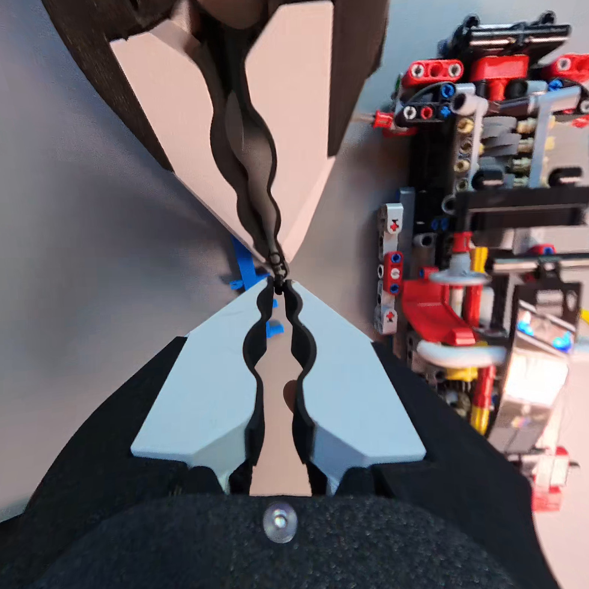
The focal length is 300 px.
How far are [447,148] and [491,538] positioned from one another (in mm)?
151

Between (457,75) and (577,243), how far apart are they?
12.5 cm

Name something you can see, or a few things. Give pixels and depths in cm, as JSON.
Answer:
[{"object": "half-built lego car", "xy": [488, 261], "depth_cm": 12.0}]

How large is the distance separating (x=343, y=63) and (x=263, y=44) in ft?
0.074

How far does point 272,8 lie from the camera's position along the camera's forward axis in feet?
0.288

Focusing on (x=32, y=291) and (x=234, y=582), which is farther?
(x=32, y=291)

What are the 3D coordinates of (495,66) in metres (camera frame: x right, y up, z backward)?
(0.086, 0.097, -0.140)

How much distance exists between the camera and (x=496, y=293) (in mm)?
182

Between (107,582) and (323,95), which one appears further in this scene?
(323,95)

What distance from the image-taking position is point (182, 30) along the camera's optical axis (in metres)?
0.095

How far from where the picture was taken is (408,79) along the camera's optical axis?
139mm

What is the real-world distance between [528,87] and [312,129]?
110 millimetres

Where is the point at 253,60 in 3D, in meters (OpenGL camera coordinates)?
(-0.012, 0.066, -0.090)

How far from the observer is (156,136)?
4.28 inches

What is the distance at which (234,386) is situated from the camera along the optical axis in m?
0.077

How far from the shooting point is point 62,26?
0.284 feet

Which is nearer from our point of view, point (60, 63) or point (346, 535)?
point (346, 535)

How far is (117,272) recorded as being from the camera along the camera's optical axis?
0.557ft
